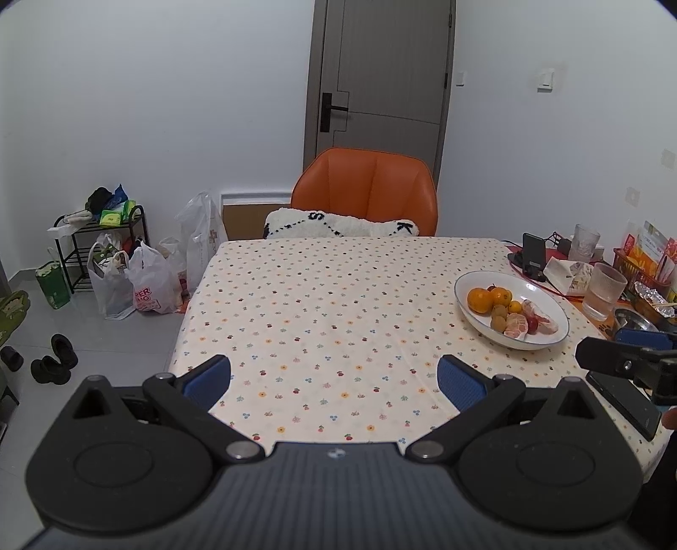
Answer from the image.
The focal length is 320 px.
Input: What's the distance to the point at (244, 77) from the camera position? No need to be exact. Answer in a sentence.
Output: The point at (244, 77) has a depth from the camera of 1.4 meters.
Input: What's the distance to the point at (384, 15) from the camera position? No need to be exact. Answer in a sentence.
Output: The point at (384, 15) has a depth from the camera of 1.4 meters.
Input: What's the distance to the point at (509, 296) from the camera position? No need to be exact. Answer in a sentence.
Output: The point at (509, 296) has a depth from the camera of 0.5 meters.
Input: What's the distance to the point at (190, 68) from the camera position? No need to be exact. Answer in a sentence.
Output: The point at (190, 68) has a depth from the camera of 1.3 meters.
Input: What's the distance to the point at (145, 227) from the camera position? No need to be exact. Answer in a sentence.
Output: The point at (145, 227) has a depth from the camera of 1.7 meters.
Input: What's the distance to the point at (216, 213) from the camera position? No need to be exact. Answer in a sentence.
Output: The point at (216, 213) has a depth from the camera of 1.7 meters.
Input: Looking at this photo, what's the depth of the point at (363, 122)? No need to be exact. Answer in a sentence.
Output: Judging by eye, the point at (363, 122) is 1.7 meters from the camera.
